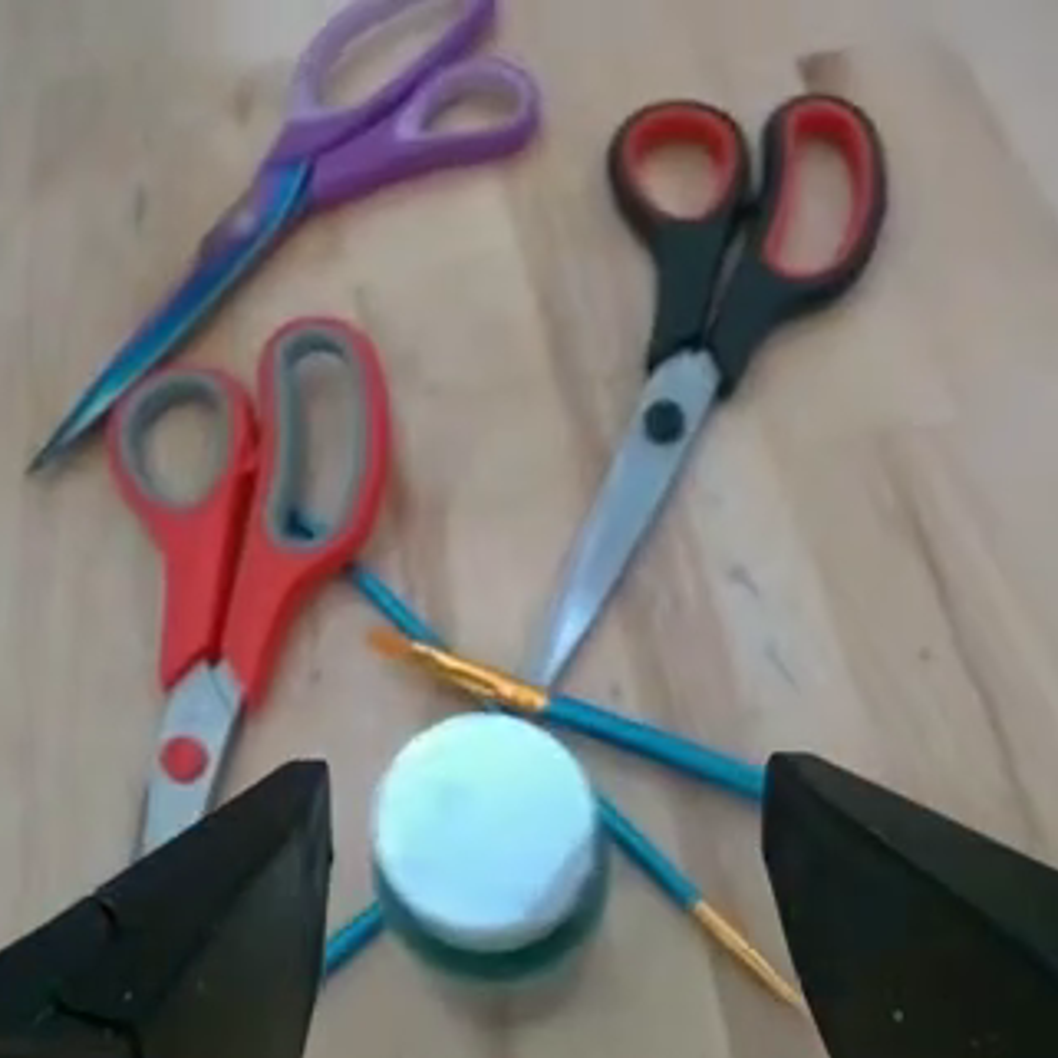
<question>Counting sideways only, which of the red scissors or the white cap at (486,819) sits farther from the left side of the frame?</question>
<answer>The white cap</answer>
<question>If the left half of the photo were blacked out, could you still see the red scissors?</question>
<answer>No</answer>
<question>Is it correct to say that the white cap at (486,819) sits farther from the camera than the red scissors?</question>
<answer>No</answer>
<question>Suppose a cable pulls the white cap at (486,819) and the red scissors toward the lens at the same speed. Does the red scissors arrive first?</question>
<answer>No</answer>
